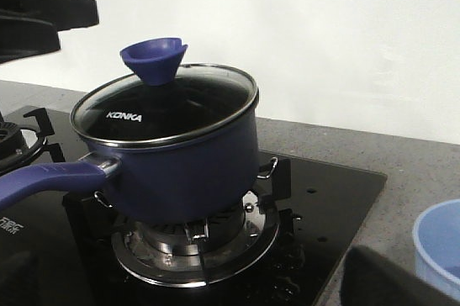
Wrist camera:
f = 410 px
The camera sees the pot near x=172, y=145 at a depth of 0.306 metres.
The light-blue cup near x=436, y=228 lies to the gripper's right.
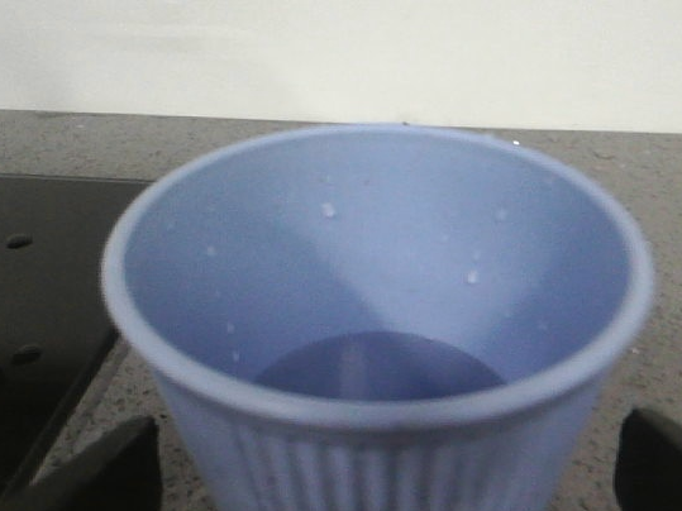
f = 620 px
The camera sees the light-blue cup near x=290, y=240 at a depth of 0.140 metres.
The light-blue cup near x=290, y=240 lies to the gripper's left.
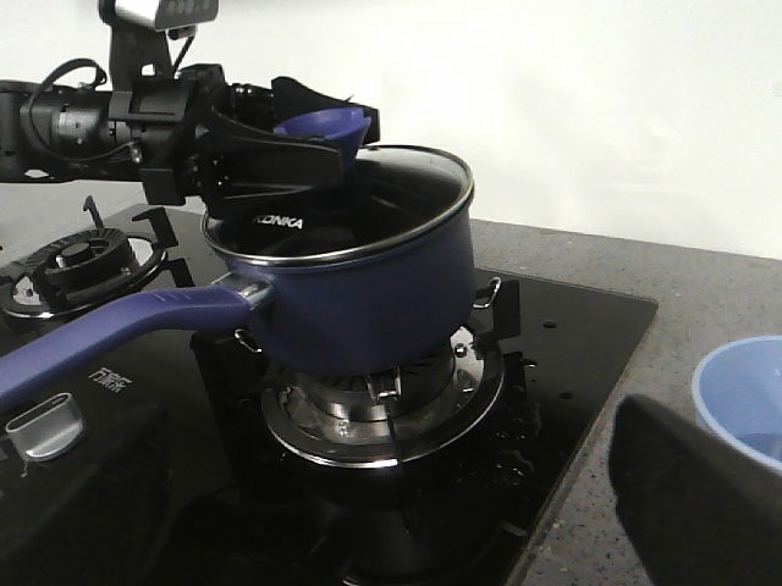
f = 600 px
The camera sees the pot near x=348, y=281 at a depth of 0.313 metres.
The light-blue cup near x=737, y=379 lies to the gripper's right.
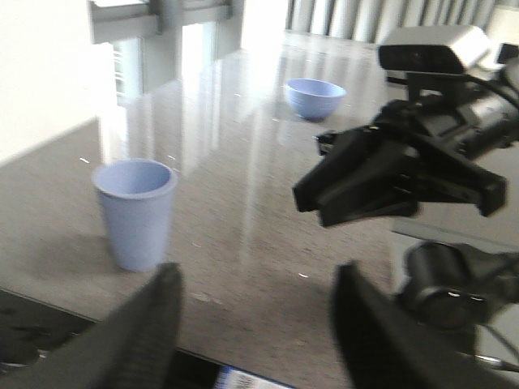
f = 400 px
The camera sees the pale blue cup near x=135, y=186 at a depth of 0.467 metres.
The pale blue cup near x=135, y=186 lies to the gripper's left.
